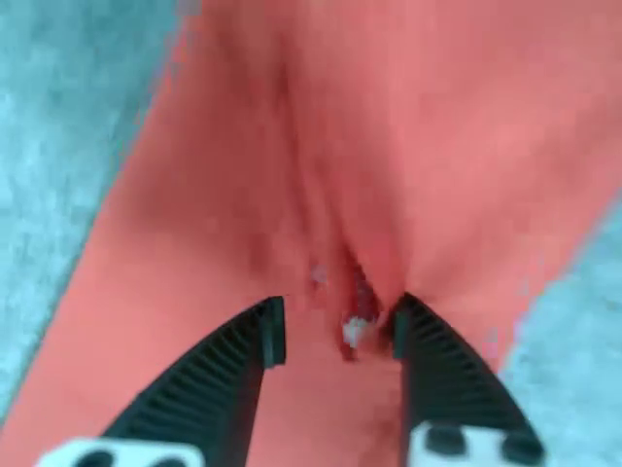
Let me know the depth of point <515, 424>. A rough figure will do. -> I'd estimate 3 inches.
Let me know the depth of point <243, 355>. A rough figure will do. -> I'd estimate 4 inches.
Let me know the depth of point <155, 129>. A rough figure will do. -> I'd estimate 5 inches.
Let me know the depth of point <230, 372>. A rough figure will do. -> I'd estimate 4 inches.
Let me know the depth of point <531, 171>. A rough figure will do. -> I'd estimate 5 inches.
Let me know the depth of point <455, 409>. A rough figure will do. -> I'd estimate 3 inches.
